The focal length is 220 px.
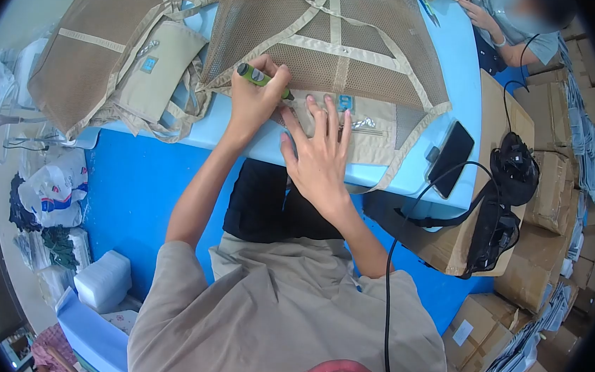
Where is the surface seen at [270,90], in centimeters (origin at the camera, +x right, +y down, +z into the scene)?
(-3.7, -13.2, 27.8)

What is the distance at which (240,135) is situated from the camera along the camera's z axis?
0.998 feet

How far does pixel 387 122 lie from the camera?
362mm

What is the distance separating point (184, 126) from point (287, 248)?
0.361 meters

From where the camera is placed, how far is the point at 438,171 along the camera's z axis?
1.223 ft

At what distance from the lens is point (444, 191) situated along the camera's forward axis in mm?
381

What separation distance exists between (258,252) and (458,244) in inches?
20.46

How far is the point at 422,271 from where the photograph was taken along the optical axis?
126.0 cm

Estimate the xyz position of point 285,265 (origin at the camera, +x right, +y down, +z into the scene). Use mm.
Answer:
(-28, 185, 482)

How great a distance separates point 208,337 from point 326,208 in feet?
0.849

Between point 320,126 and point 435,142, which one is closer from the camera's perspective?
point 320,126

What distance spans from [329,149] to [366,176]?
0.096m

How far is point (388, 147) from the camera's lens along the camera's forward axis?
0.368 metres

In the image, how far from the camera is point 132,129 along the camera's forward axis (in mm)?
318

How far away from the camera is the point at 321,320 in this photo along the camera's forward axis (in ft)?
1.097

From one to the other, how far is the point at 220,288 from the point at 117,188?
1.275 metres

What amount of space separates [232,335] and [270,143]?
1.005 feet

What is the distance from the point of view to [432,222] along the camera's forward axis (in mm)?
495

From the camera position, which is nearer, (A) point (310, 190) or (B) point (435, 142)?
(A) point (310, 190)

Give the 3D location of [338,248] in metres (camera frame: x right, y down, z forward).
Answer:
(0.108, 0.165, 0.545)
